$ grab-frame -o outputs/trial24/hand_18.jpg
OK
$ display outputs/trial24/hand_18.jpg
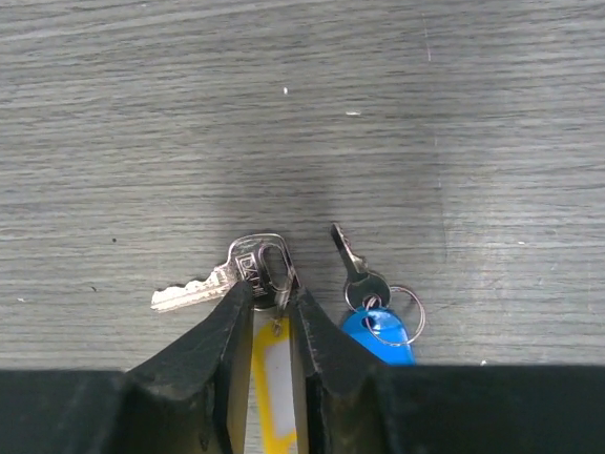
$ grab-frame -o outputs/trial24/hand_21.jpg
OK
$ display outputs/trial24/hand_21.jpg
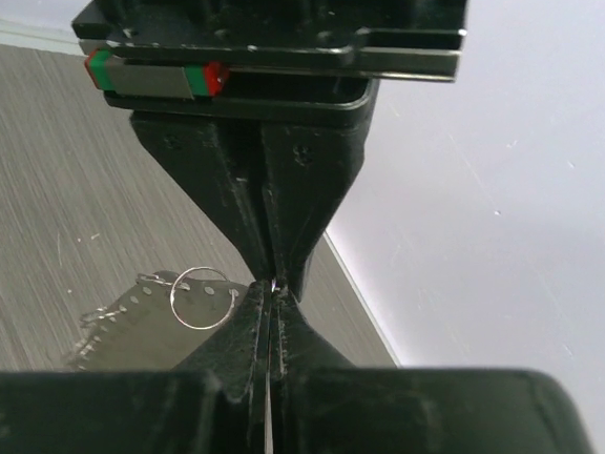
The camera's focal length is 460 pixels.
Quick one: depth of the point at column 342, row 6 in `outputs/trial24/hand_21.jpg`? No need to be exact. ~9 centimeters
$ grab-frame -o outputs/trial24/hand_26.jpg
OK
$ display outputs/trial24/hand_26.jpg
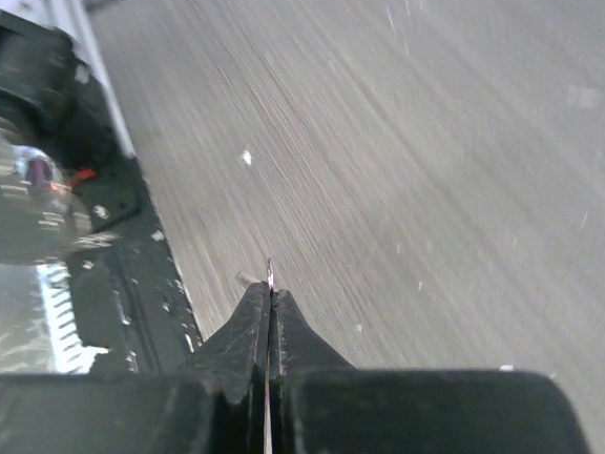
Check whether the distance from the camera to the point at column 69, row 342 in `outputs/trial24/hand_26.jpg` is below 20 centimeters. no
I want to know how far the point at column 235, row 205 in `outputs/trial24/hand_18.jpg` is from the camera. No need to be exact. ~15 centimeters
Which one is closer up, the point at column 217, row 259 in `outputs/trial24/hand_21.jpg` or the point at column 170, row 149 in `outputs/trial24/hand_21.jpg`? the point at column 170, row 149 in `outputs/trial24/hand_21.jpg`
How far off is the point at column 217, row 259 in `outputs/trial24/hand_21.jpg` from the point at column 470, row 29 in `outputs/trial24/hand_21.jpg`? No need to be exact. ~44 centimeters
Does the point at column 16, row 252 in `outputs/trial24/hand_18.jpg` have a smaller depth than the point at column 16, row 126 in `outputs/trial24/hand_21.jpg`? yes
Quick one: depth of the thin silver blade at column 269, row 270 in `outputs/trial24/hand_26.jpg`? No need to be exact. ~38 centimeters
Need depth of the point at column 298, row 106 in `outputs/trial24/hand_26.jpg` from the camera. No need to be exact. ~44 centimeters
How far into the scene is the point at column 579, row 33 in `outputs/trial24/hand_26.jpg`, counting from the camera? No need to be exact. ~42 centimeters
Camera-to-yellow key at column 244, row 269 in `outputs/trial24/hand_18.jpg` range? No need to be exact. ~15 centimeters
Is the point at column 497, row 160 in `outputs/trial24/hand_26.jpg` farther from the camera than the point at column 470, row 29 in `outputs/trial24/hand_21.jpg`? no
